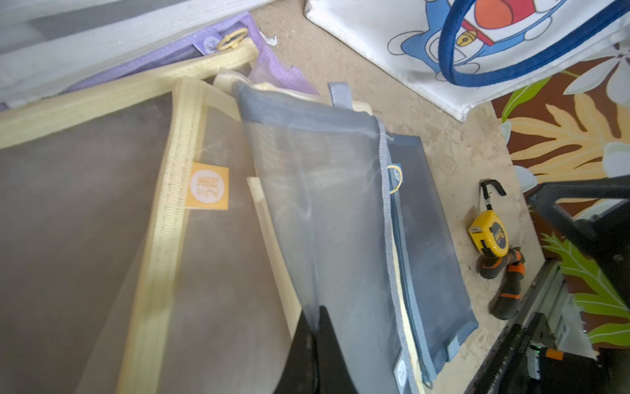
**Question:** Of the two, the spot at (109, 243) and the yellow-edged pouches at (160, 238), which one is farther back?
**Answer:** The spot at (109, 243).

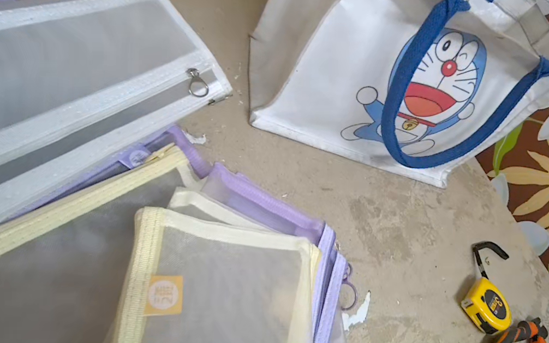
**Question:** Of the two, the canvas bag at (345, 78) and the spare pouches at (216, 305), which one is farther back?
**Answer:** The canvas bag.

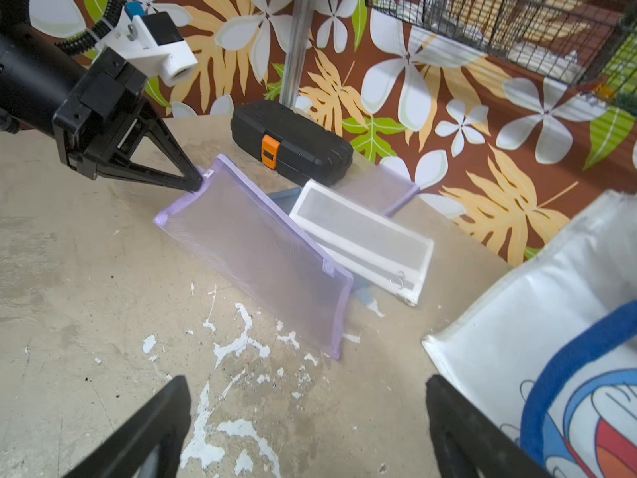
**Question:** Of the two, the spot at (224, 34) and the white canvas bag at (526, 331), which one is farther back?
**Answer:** The spot at (224, 34).

